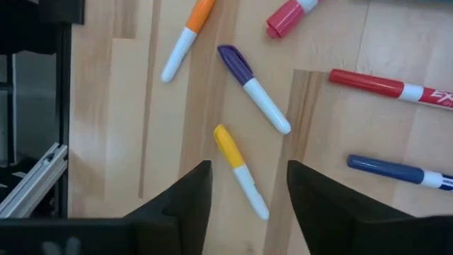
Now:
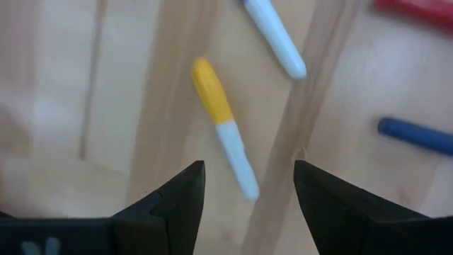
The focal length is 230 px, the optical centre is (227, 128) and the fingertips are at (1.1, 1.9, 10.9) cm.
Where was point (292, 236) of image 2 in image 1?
[297, 247]
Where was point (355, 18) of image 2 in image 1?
[320, 88]
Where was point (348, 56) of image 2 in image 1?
[319, 114]
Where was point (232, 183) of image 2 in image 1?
[248, 207]
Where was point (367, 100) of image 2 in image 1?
[337, 144]
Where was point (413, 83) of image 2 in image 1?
[366, 131]
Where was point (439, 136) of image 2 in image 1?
[391, 167]
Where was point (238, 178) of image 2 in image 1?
[252, 203]
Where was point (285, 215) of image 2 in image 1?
[290, 232]
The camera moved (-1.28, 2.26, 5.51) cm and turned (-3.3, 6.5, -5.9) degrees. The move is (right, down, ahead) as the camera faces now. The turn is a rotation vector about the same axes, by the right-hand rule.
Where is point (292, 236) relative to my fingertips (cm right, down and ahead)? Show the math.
In image 1: (297, 247)
Lens distortion: small
With the camera's turn undone = (297, 247) rotated by (3.3, -6.5, 5.9) degrees = (257, 233)
Shift in x = 257 - 292 = -35 px
Pixels from centre = 257 - 227 = 30 px
Depth = (focal length · move right - pixels from centre · move ahead) / shift = (230 · (-1.28) - 30 · 5.51) / (-35) = (-294.4 - 165.3) / (-35) = -459.7 / (-35) = 13.1 cm
Right of the camera = (x - centre x) · depth / focal length = (292 - 227) · 13.1 / 230 = 3.7 cm
Down from the camera = (y - centre y) · depth / focal length = (236 - 128) · 13.1 / 230 = 6.2 cm
Offset = (right, down, depth) - fingertips = (3.7, 6.2, 13.1) - (1.1, 1.9, 10.9) = (2.6, 4.3, 2.2) cm
Between the fingers? no
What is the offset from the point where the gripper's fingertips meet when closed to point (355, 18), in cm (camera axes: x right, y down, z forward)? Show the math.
In image 1: (320, 88)
Lens distortion: small
With the camera's turn undone = (320, 88) rotated by (3.3, -6.5, 5.9) degrees = (296, 84)
Shift in y = 84 - 18 = 66 px
Pixels from centre = 84 - 128 = -44 px
Depth = (focal length · move down - pixels from centre · move ahead) / shift = (230 · 2.26 - (-44) · 5.51) / 66 = (519.8 - (-242.44)) / 66 = 762.24 / 66 = 11.5 cm
Right of the camera = (x - centre x) · depth / focal length = (355 - 227) · 11.5 / 230 = 6.4 cm
Down from the camera = (y - centre y) · depth / focal length = (18 - 128) · 11.5 / 230 = -5.5 cm
Offset = (right, down, depth) - fingertips = (6.4, -5.5, 11.5) - (1.1, 1.9, 10.9) = (5.3, -7.4, 0.6) cm
Between the fingers? no
